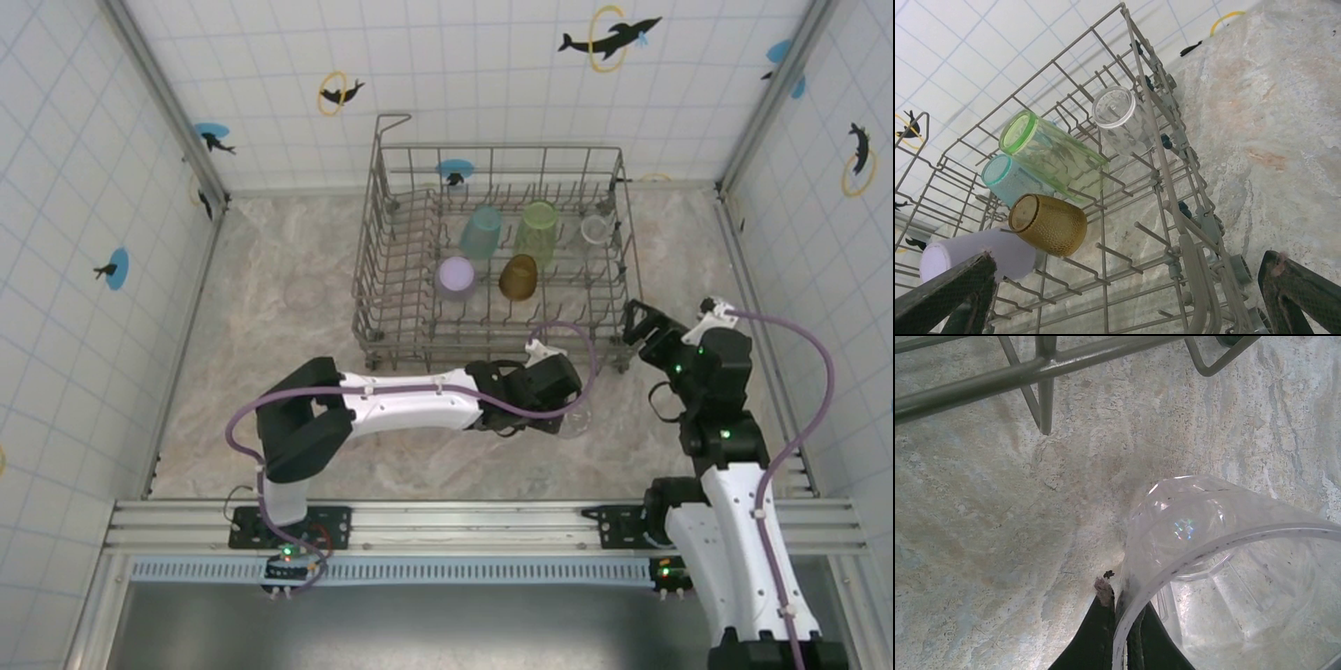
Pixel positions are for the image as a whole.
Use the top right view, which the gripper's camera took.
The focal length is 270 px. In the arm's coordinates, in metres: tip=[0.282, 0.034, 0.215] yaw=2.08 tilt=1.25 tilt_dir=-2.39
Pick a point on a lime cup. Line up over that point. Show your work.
Lime cup: at (1051, 157)
Where the gripper would land: (1193, 301)
Error right in the picture ≈ -0.162 m
Error up in the picture ≈ 0.196 m
Picture right, in the arm's axes = (cos(yaw), sin(yaw)) = (cos(2.08), sin(2.08)) = (-0.487, 0.873)
Picture up, in the arm's axes = (-sin(yaw), cos(yaw)) = (-0.873, -0.487)
Move = error right × picture right + error up × picture up = -0.162 × (-0.487, 0.873) + 0.196 × (-0.873, -0.487) = (-0.092, -0.237) m
Goal = tip + move = (0.282, 0.034) + (-0.092, -0.237) = (0.190, -0.203) m
Length of the move = √((-0.092)² + (-0.237)²) = 0.254 m
Lined up to begin with (within 0.02 m)? 0.254 ≥ 0.02, so no
